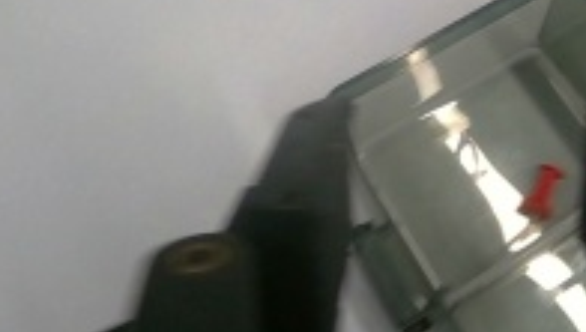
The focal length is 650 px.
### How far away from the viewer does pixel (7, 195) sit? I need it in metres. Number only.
0.193

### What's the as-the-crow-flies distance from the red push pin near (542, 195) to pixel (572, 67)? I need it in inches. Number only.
1.4

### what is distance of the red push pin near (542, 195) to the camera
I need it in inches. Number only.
6.4

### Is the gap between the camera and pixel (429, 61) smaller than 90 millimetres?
Nope.

